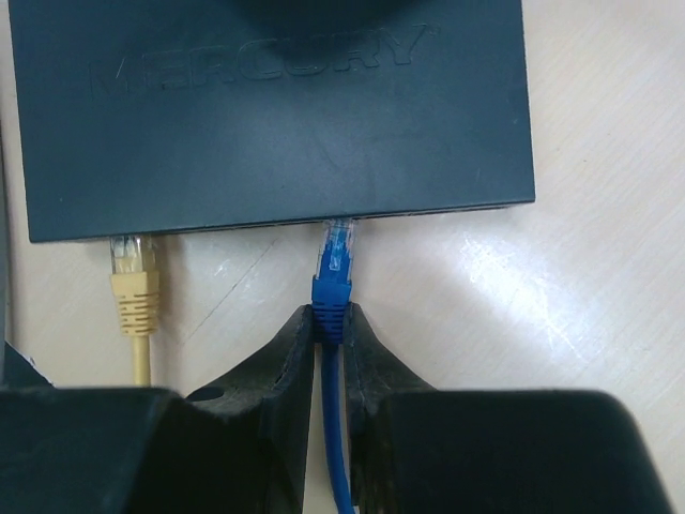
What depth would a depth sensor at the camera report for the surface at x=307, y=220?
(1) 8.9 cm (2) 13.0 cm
(2)
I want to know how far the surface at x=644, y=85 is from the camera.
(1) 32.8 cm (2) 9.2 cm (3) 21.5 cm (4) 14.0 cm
(4)
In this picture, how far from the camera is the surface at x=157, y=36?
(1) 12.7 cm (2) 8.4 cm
(1)
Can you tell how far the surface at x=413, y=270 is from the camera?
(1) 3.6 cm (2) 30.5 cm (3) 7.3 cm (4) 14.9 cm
(4)
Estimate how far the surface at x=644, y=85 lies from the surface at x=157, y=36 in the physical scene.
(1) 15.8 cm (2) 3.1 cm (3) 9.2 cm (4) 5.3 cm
(1)
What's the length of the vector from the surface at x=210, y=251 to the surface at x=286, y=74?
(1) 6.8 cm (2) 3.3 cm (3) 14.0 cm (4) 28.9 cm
(1)
